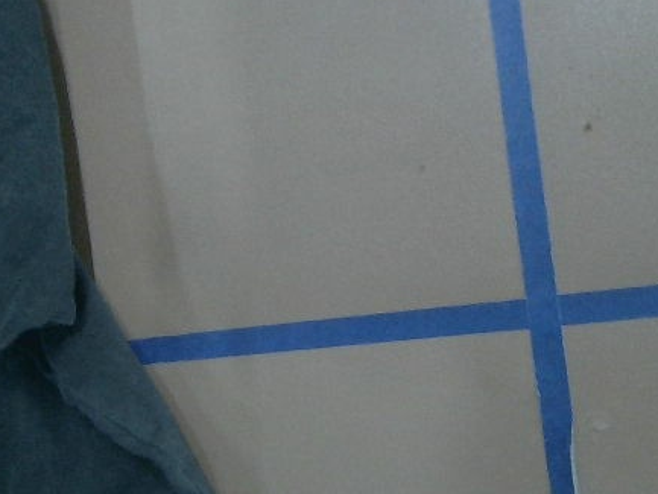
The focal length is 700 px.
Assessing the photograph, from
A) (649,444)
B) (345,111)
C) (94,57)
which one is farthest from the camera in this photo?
(94,57)

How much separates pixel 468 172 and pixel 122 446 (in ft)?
0.510

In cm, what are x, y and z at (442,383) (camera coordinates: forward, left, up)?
(23.2, -3.8, -4.5)

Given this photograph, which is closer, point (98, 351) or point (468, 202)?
point (468, 202)

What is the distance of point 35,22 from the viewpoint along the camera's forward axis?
26.1 centimetres

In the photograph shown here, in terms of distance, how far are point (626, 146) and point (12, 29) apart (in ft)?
0.725

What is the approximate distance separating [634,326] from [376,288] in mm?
83

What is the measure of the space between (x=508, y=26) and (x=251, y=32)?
0.300ft

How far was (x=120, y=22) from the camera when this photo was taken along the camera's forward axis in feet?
0.887

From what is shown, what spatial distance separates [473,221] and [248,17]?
11.1 centimetres

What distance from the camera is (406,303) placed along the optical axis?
236mm

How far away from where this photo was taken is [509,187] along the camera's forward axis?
0.228 meters

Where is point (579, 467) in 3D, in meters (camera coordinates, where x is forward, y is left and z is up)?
(0.219, -0.079, -0.069)

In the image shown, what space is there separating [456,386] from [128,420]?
0.113m

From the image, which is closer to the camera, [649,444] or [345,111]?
[649,444]

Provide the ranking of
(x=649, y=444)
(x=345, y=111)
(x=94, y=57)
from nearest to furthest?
1. (x=649, y=444)
2. (x=345, y=111)
3. (x=94, y=57)

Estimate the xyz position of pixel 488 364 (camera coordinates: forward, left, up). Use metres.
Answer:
(0.228, -0.052, -0.038)

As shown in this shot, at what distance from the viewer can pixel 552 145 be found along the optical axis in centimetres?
22.5

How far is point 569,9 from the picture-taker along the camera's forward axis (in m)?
0.225

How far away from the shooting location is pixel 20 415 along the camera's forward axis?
0.269 metres

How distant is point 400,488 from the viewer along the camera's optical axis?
23.5cm

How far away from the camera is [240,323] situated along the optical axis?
0.828ft

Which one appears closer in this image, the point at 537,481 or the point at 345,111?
the point at 537,481
